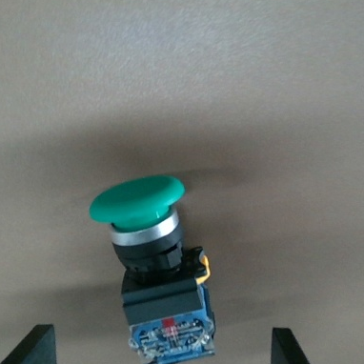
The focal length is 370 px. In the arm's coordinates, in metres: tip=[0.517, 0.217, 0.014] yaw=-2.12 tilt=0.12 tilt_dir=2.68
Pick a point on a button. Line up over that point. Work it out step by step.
Button: pixel (156, 267)
Spot straight below the gripper: (166, 336)
Gap right in the picture ≈ -0.004 m
Gap up in the picture ≈ 0.036 m
Picture right, in the arm's axes = (cos(yaw), sin(yaw)) = (cos(-2.12), sin(-2.12)) = (-0.522, -0.853)
Picture up, in the arm's axes = (-sin(yaw), cos(yaw)) = (0.853, -0.522)
Move = gap right · picture right + gap up · picture up = -0.004 · (-0.522, -0.853) + 0.036 · (0.853, -0.522) = (0.033, -0.015) m
Goal = tip + move = (0.517, 0.217) + (0.033, -0.015) = (0.550, 0.202) m
Length of the move = √(0.033² + (-0.015)²) = 0.036 m
Lined up to begin with (within 0.02 m)? 0.036 ≥ 0.02, so no
